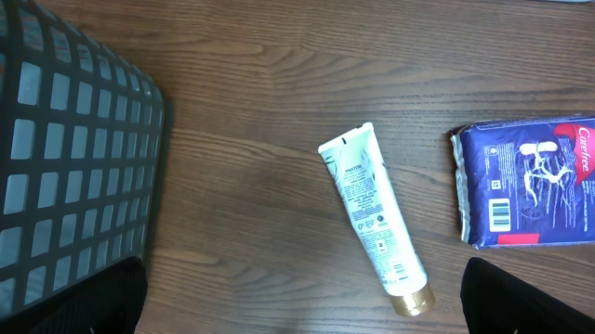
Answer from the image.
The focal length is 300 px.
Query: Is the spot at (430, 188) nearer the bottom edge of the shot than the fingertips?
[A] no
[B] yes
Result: [A]
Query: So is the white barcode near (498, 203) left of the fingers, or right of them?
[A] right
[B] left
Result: [A]
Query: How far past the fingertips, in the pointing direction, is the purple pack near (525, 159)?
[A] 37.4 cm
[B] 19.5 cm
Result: [B]
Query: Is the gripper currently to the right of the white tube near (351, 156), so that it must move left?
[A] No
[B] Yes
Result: [A]
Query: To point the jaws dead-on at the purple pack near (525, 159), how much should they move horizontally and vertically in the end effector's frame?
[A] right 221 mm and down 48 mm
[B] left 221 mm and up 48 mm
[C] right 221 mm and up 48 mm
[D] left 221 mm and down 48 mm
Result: [A]
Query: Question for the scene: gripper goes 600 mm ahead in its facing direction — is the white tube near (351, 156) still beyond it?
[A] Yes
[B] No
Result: [B]
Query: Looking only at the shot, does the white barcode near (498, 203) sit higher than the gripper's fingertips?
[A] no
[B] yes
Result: [B]
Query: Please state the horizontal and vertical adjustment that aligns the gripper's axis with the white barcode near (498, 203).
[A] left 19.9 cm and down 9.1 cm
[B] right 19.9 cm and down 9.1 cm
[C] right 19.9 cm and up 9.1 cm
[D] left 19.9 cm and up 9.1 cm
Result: [B]
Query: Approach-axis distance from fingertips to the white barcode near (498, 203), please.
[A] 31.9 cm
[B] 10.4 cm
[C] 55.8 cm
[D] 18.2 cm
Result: [D]
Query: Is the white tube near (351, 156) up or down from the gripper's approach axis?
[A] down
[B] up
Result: [A]
